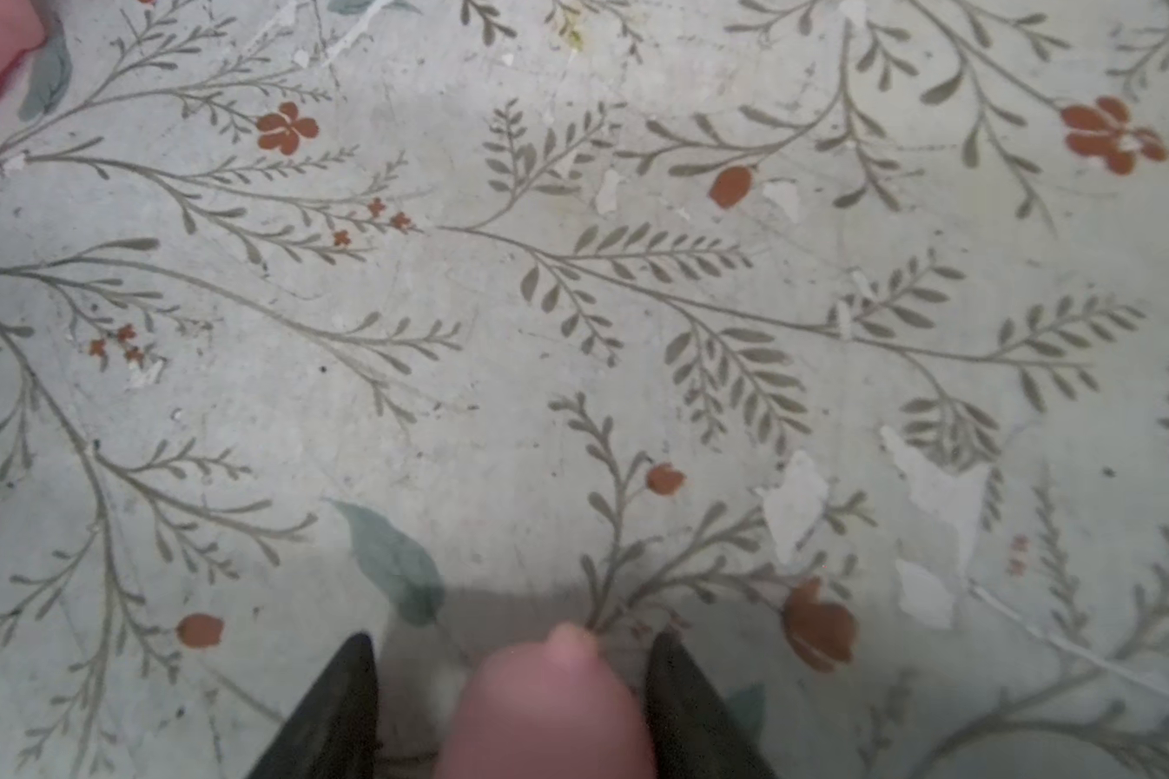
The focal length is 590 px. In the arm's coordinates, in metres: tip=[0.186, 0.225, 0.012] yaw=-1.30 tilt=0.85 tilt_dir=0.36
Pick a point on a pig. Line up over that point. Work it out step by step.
Pig: pixel (543, 755)
Spot straight below the gripper: (505, 664)
Offset right in the picture ~ 0.006 m
Offset up in the picture ~ -0.007 m
Picture right, in the arm's axes = (cos(yaw), sin(yaw)) = (cos(-1.30), sin(-1.30)) = (0.267, -0.964)
Picture up, in the arm's axes = (-sin(yaw), cos(yaw)) = (0.964, 0.267)
Move = offset right * picture right + offset up * picture up = 0.006 * (0.267, -0.964) + (-0.007) * (0.964, 0.267) = (-0.005, -0.008) m
Target = tip + move = (0.186, 0.225) + (-0.005, -0.008) = (0.181, 0.217) m
Length of the move = sqrt((-0.005)**2 + (-0.008)**2) = 0.009 m
Lined up before the move (within 0.02 m)? 0.009 < 0.02, so yes
